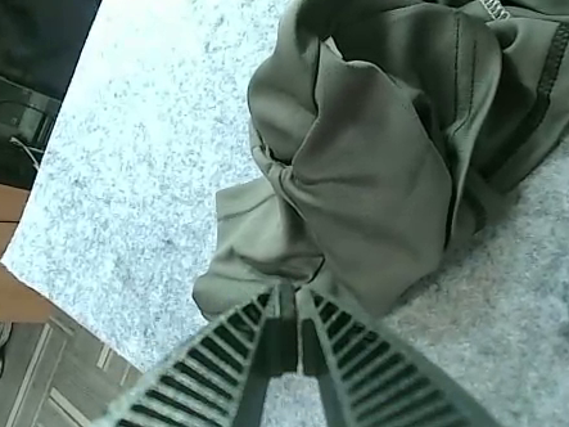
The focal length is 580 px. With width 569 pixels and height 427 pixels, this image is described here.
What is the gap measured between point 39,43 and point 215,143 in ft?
1.97

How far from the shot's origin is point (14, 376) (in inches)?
61.43

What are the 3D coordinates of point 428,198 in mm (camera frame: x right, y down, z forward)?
(56, -6, 223)

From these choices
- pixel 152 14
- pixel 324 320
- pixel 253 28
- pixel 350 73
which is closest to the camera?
pixel 324 320

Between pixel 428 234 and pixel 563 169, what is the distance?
7.0 cm

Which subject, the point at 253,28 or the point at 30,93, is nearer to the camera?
the point at 253,28

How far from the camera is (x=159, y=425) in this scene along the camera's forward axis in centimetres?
8.8

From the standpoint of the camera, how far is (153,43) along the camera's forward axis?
416 millimetres

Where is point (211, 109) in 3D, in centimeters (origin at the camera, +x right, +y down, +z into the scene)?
(-4.6, -6.6, 37.2)

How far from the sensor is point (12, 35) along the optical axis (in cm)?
84.2

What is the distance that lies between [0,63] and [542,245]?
151.7 centimetres

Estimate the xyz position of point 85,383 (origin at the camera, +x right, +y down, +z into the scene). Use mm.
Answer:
(-463, 397, 1407)

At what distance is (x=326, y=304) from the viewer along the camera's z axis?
12.2 cm

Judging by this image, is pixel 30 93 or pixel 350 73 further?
pixel 30 93

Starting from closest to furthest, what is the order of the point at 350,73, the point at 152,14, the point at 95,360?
the point at 350,73
the point at 152,14
the point at 95,360

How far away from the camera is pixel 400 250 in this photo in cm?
23.8

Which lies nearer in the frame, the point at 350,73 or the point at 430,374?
the point at 430,374

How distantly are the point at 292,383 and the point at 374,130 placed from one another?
0.496ft

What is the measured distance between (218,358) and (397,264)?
150 mm

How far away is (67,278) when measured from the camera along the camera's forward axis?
424 mm

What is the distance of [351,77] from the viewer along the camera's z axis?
0.682 feet

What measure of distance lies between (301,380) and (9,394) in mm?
1497

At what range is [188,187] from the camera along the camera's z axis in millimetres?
372
